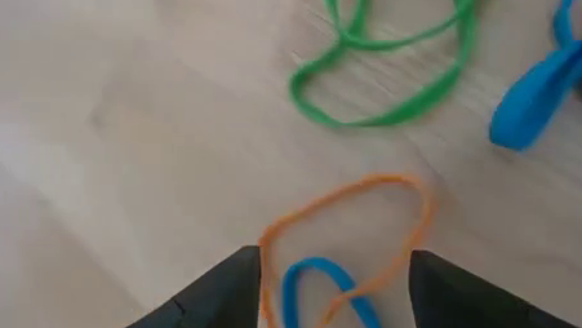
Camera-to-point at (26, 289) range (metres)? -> 0.201 m
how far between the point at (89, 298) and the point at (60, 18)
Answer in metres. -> 0.128 m
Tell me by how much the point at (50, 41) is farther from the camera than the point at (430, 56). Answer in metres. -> 0.073 m
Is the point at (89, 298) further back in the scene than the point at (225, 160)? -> yes
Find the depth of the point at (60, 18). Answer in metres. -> 0.196 m
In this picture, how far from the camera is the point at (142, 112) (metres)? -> 0.172 m
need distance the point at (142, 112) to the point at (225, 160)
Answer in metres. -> 0.045 m
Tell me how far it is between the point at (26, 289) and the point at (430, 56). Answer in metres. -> 0.208 m
